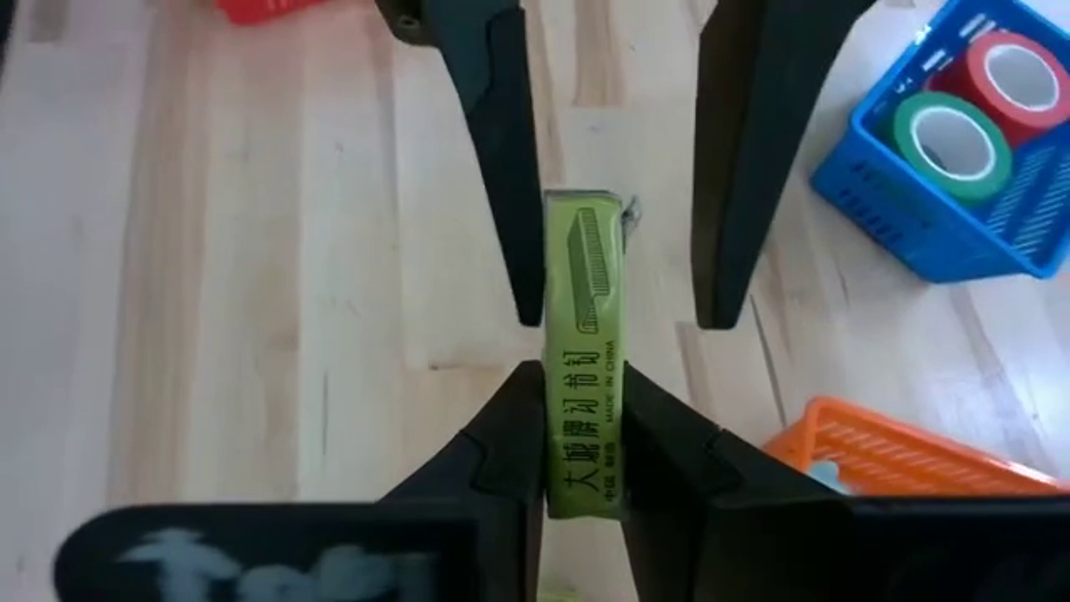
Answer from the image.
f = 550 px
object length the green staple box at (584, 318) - 50mm
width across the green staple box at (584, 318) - 12mm
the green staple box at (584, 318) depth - 83mm
